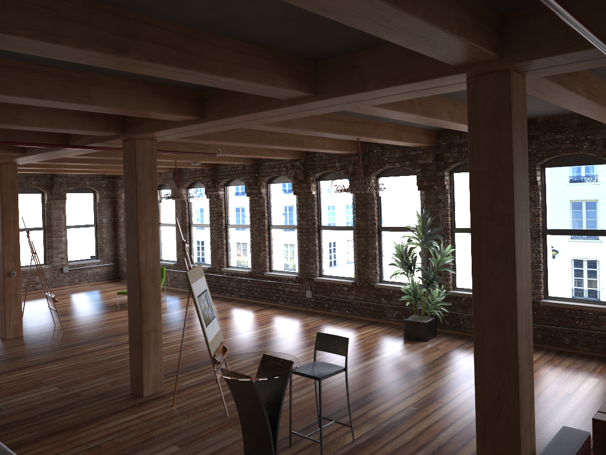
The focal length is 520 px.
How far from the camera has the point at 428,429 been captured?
5172mm

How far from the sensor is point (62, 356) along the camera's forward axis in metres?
8.03

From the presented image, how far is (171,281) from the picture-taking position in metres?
14.1

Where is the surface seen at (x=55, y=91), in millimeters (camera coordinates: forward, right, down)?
(4075, -1925, -867)

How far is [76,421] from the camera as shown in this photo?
561 cm

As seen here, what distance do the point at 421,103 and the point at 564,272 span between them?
4060mm

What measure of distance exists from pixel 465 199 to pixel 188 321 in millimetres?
5625

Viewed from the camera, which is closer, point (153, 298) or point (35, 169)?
point (153, 298)

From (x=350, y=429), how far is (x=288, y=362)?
4.28 ft

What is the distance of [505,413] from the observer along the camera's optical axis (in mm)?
3370

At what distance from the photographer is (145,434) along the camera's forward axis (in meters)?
5.24

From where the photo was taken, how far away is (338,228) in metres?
10.5

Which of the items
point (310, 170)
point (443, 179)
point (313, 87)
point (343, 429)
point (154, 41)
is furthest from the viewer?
point (310, 170)

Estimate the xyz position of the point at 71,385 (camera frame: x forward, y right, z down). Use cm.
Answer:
(672, -296, 234)

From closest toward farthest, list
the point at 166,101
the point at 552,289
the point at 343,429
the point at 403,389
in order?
the point at 166,101 → the point at 343,429 → the point at 403,389 → the point at 552,289

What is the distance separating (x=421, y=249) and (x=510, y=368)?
5015mm

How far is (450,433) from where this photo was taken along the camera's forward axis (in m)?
5.06

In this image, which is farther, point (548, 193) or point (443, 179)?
point (443, 179)

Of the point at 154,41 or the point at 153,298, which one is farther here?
the point at 153,298

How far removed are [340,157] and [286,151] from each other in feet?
3.54

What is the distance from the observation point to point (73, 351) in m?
8.31

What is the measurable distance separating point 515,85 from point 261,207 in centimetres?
873

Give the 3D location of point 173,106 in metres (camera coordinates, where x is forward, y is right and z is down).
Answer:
(4.89, -1.21, -0.90)
